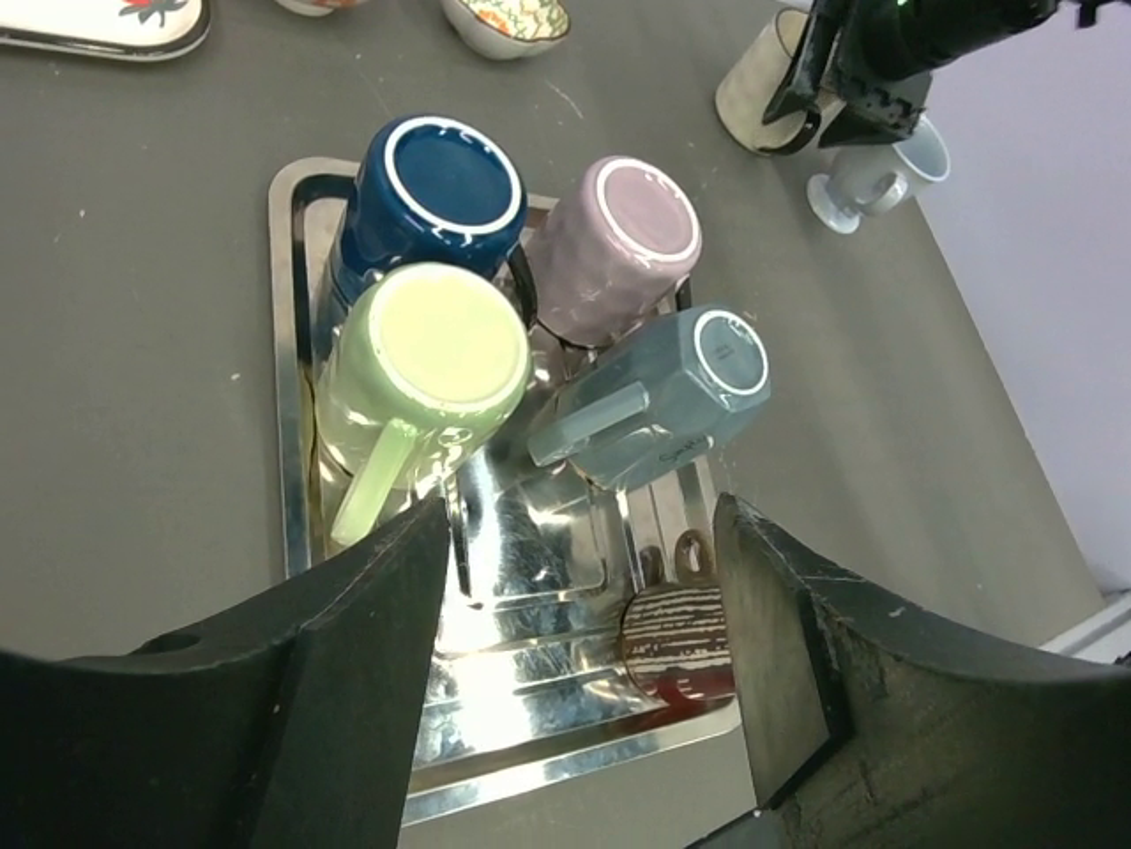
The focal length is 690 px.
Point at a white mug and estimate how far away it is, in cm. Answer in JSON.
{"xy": [870, 181], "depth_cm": 58.7}
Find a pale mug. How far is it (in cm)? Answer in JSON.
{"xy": [426, 372], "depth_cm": 28.8}
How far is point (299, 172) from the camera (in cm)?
38.8
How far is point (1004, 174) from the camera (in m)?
0.73
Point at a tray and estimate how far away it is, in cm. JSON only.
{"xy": [532, 703], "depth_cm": 35.0}
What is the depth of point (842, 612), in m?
0.09
